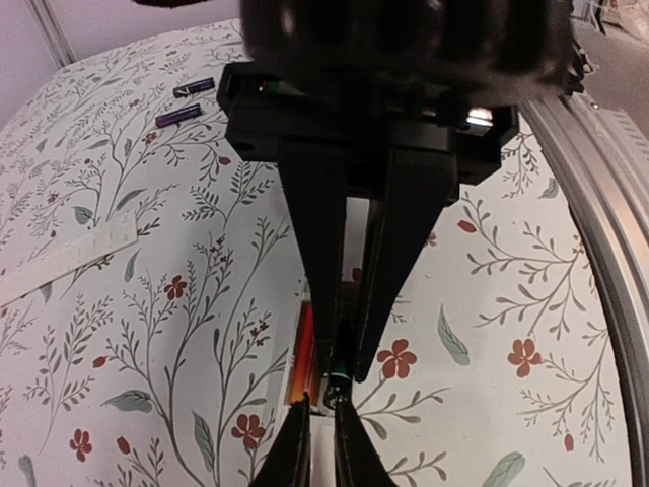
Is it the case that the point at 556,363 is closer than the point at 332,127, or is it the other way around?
the point at 332,127

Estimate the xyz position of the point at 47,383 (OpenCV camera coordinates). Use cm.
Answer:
(-16.2, 8.5, 14.8)

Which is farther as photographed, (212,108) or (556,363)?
(212,108)

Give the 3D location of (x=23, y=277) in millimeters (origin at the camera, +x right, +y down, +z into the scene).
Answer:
(-226, 29, 194)

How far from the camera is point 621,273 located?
0.155 m

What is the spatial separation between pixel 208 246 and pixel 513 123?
0.167 meters

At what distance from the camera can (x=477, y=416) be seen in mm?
127

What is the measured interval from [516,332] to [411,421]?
0.068 m

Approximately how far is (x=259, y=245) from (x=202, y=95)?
7.75 inches

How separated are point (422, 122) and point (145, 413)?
0.563 feet

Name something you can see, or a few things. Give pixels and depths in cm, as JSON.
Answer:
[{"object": "white strip", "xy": [71, 254], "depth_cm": 20.1}]

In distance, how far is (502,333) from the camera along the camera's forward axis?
0.485 feet

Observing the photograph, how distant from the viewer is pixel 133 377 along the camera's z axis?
5.91 inches

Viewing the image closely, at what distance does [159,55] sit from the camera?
0.398m

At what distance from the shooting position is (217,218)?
0.207 meters

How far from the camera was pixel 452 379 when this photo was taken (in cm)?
13.9

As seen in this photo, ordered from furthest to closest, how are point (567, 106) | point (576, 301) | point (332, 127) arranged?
point (567, 106)
point (576, 301)
point (332, 127)

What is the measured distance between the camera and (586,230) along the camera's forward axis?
17.5 cm
